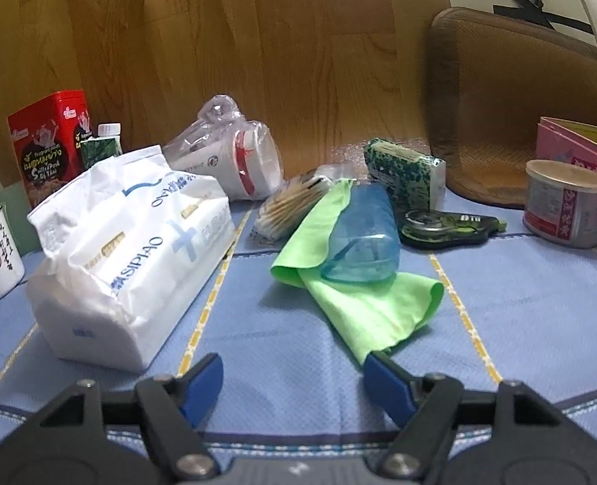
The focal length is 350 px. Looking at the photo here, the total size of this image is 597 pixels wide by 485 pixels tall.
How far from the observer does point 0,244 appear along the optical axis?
265 millimetres

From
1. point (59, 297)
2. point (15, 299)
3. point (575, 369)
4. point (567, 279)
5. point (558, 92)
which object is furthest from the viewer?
point (558, 92)

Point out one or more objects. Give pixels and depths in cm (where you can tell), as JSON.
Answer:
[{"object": "white tissue pack", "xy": [126, 257], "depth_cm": 17.6}, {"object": "brown cushion", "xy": [520, 102], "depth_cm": 38.0}, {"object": "clear blue plastic case", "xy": [363, 243]}, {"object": "green cloth", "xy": [366, 313], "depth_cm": 17.3}]

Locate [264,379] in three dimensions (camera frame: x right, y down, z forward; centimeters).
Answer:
(-1.6, 6.3, 15.3)

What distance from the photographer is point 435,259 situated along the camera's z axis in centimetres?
22.8

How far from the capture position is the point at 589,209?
0.655 ft

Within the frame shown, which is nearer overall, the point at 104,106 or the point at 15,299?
the point at 15,299

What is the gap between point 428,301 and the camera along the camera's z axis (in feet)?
0.549

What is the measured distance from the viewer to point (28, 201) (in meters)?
0.344

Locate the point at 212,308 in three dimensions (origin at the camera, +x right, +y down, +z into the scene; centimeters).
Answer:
(-5.3, 4.0, 20.9)

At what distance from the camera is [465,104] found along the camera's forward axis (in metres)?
0.397

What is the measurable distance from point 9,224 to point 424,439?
0.513m

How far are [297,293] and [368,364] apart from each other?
0.283ft

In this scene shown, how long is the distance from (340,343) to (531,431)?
117 millimetres

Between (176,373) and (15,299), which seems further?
(15,299)

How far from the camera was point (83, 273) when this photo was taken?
14.9 cm

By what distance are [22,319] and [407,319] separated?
0.976ft

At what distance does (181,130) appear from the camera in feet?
1.454
